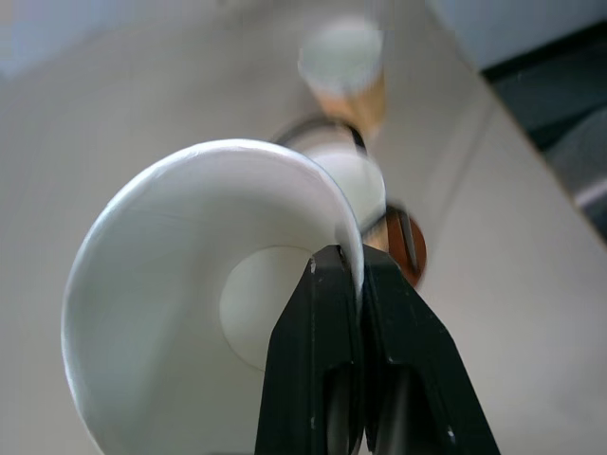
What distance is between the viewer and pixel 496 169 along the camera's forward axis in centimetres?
31.1

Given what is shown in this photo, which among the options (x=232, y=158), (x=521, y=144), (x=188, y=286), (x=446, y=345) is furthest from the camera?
(x=521, y=144)

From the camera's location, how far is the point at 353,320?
6.4 cm

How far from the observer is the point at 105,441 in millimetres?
79

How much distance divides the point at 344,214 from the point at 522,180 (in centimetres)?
28.2

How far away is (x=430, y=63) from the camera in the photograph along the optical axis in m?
0.374

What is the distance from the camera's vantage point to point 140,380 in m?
0.096

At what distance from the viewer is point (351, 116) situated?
336 mm

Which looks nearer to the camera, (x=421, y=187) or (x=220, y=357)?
(x=220, y=357)

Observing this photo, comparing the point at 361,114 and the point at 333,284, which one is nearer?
the point at 333,284

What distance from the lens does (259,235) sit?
13.6cm

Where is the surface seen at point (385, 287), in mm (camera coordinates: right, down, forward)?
(15, 11, 70)

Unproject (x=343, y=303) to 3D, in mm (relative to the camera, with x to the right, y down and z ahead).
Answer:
(7, 13, 66)

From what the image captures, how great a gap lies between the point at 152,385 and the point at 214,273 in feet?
0.162

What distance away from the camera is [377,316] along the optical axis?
6.5 centimetres

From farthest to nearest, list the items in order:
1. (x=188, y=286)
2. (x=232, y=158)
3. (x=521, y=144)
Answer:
(x=521, y=144) > (x=188, y=286) > (x=232, y=158)

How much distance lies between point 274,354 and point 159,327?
6.6cm

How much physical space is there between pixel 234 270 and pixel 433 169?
241 mm

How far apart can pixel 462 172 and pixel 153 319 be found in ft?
0.940

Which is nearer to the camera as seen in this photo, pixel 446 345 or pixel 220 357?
pixel 446 345

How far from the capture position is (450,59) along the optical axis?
368 mm

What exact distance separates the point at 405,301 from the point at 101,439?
0.070 meters

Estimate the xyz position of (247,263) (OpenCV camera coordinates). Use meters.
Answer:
(-0.022, 0.013, 0.146)
